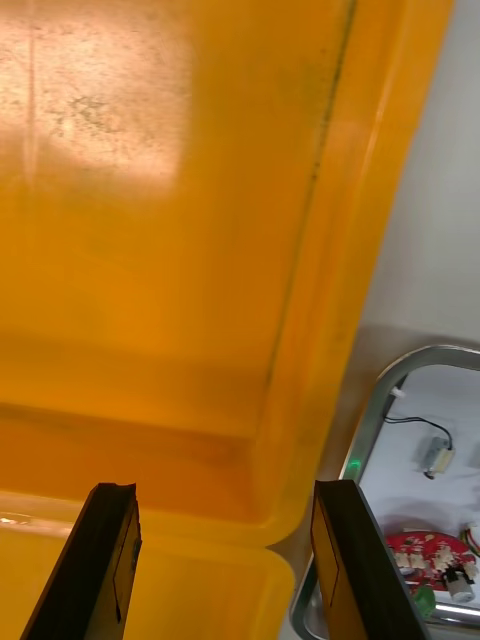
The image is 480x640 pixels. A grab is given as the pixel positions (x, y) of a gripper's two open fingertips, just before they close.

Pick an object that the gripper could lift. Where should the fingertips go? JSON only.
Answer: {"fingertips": [[413, 445], [453, 466]]}

